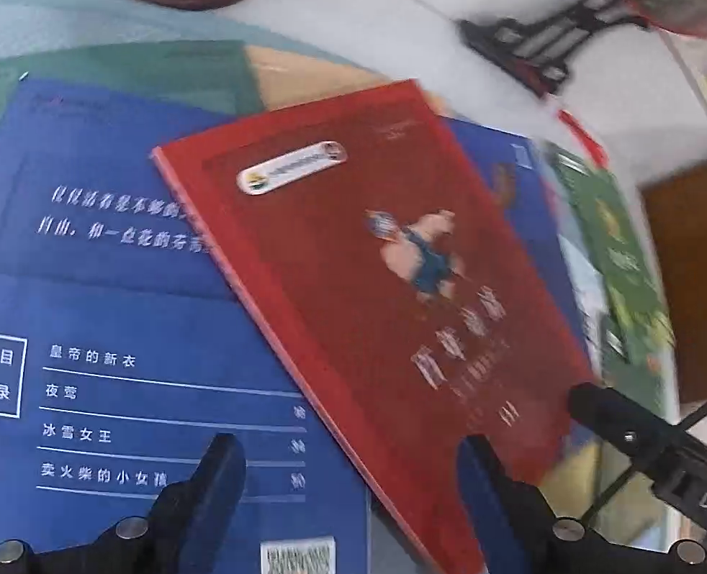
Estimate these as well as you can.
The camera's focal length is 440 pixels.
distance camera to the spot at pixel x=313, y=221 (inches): 7
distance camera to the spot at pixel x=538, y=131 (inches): 16
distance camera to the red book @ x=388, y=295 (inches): 8
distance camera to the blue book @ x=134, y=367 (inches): 5
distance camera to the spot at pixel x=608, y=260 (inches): 15
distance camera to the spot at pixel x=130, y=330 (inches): 6
